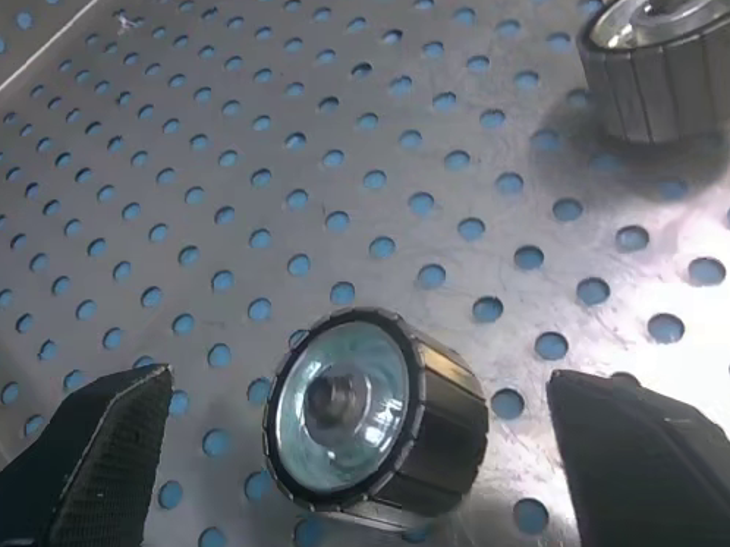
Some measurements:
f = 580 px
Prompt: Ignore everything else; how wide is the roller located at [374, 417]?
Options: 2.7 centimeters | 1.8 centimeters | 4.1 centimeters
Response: 4.1 centimeters

